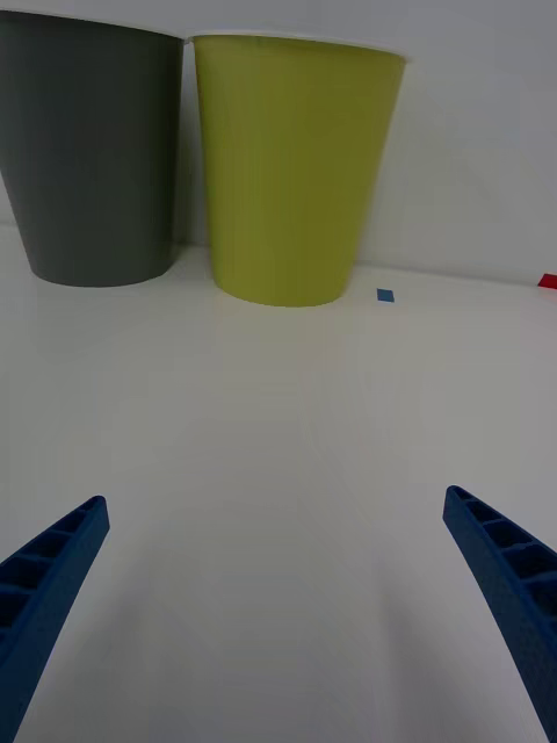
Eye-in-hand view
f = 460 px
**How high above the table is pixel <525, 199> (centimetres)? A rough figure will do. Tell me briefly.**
Its height is 11 centimeters.

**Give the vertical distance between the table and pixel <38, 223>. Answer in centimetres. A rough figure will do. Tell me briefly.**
Its height is 6 centimeters.

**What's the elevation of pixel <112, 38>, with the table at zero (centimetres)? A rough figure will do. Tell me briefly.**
Its height is 22 centimeters.

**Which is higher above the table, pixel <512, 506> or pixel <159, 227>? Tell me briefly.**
It's pixel <159, 227>.

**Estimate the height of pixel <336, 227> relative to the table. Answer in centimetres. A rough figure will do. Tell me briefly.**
Its height is 8 centimeters.

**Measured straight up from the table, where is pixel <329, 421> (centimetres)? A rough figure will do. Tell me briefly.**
Its height is 0 centimeters.

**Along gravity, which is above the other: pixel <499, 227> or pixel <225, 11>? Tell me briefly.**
Pixel <225, 11> is higher.

